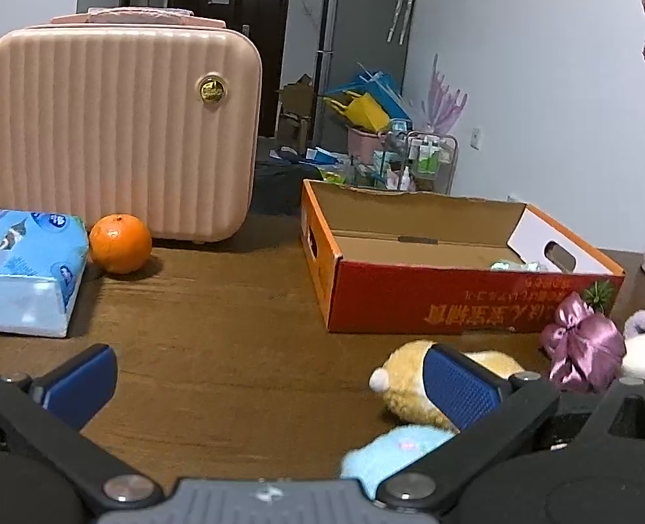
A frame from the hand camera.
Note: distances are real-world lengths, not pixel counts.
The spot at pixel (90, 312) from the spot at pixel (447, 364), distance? 0.346 m
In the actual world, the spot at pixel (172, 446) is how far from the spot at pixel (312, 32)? 4.750 m
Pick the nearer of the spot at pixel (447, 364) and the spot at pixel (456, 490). the spot at pixel (456, 490)
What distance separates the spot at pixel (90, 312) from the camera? 0.382 m
